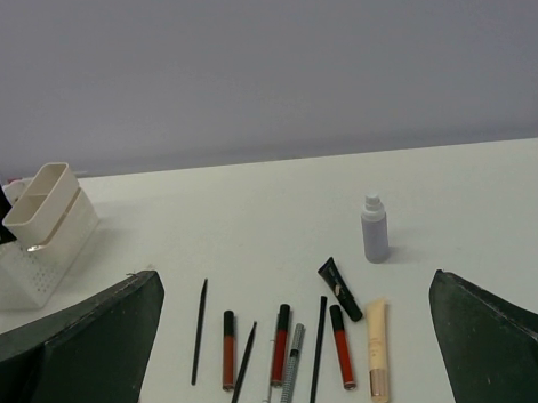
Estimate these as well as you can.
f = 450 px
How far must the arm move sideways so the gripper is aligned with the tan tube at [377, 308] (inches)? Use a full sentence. To be in line with the tan tube at [377, 308], the fingertips should slide 4 in right.
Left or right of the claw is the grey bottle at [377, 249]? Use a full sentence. The grey bottle at [377, 249] lies to the gripper's right.
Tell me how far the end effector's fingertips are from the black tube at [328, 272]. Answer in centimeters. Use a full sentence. Right now, the black tube at [328, 272] is 43 cm from the gripper tips.
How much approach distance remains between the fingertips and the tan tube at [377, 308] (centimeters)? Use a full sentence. Looking down the gripper's axis, the fingertips are behind the tan tube at [377, 308] by 17 cm.
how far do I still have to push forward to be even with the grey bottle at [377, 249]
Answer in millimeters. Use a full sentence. Depth-wise, along the approach, the grey bottle at [377, 249] lies in front of the fingers by 259 mm.
